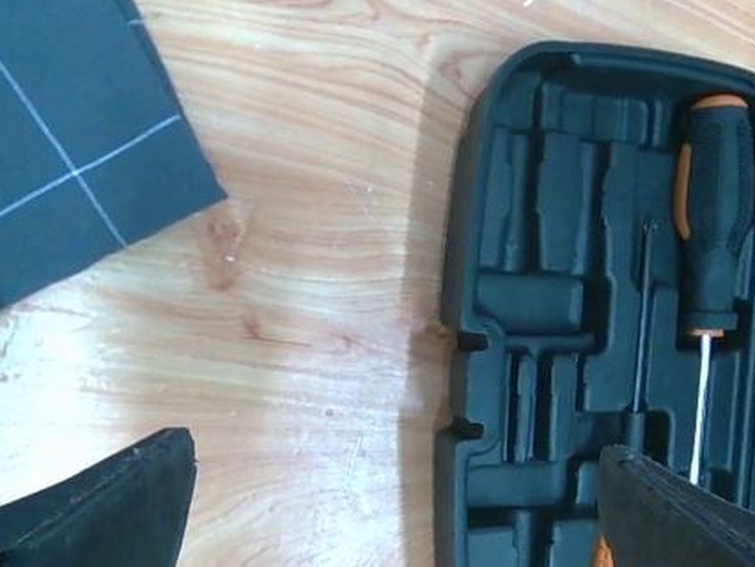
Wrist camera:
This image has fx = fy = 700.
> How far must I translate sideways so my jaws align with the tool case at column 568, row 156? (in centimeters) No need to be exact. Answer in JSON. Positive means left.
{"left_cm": -6}
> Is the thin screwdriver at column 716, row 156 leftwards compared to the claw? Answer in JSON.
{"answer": false}
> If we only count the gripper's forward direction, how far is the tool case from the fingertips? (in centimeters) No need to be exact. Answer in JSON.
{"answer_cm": 15}
